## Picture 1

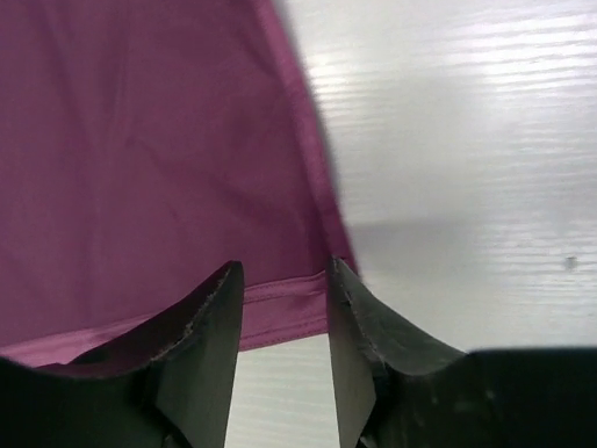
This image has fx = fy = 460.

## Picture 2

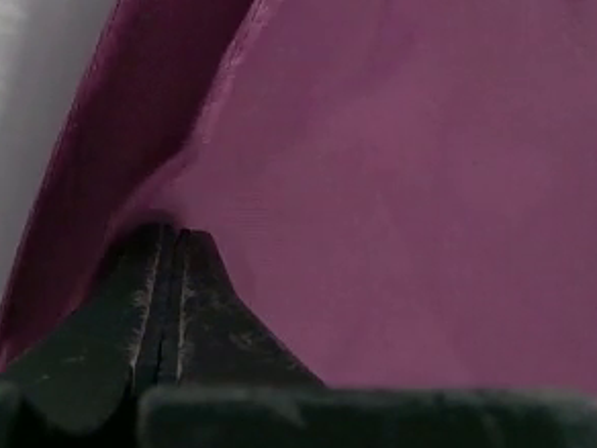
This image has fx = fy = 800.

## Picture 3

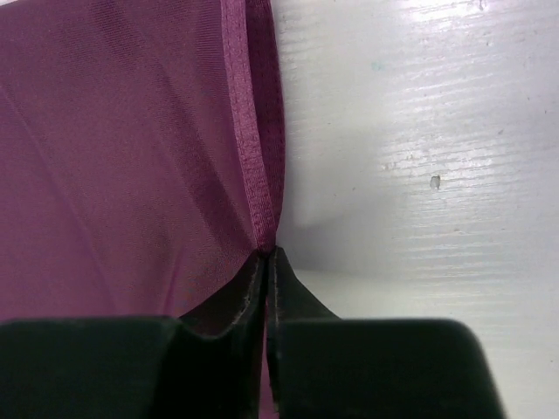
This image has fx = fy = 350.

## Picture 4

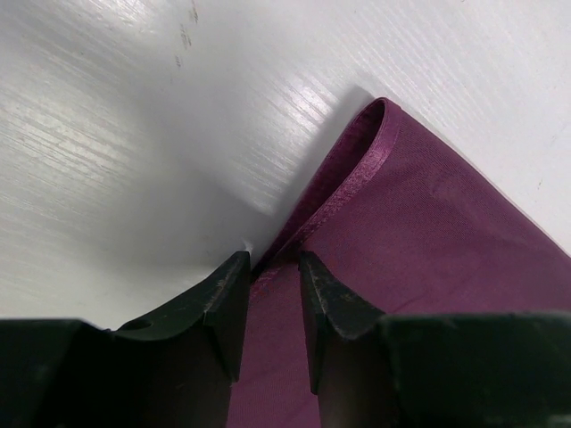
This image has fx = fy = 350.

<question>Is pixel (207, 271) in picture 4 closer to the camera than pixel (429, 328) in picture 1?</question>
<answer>yes</answer>
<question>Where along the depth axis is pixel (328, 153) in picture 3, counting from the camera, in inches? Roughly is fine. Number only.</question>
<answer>5</answer>
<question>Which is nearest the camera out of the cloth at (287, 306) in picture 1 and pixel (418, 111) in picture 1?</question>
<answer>pixel (418, 111) in picture 1</answer>
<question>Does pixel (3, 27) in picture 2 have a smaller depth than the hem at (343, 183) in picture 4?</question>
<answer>yes</answer>
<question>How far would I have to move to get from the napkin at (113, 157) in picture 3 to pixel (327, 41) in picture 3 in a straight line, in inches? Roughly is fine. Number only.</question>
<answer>4</answer>
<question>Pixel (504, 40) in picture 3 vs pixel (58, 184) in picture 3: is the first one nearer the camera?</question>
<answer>yes</answer>
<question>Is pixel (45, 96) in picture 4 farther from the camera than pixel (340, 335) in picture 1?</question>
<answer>yes</answer>
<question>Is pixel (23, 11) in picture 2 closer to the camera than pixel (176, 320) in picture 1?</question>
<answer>no</answer>
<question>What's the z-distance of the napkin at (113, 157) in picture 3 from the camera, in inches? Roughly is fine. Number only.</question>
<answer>6</answer>
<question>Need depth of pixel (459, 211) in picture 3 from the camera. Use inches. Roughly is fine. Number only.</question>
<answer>5</answer>
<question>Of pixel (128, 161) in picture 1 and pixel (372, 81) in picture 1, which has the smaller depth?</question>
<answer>pixel (372, 81) in picture 1</answer>
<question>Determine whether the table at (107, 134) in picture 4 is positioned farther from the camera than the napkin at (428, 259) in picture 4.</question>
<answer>no</answer>
